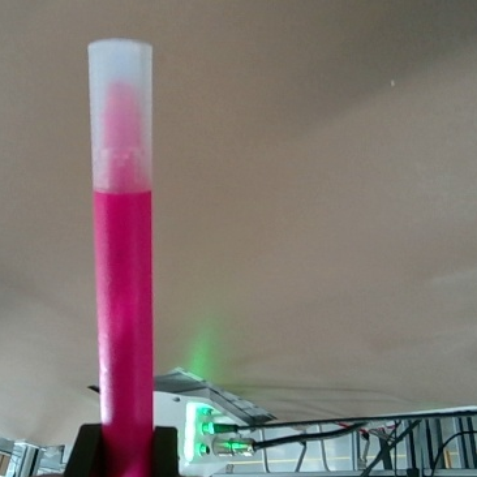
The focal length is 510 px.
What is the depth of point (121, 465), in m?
0.141
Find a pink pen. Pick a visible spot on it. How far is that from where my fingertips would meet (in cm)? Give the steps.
Where the fingertips would meet: pixel (131, 456), depth ≈ 16.4 cm
Pink pen: pixel (119, 63), depth ≈ 11.3 cm
Ahead = object depth - fingertip depth = 11.3 - 16.4 = -5.1 cm
Right of the fingertips ≈ 0.1 cm
Down from the fingertips ≈ -10.7 cm
Straight-line distance = √(ahead² + right² + down²) = √((-5.1)² + 0.1² + (-10.7)²) = 11.9 cm
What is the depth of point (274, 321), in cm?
50.5
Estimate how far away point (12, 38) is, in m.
0.268
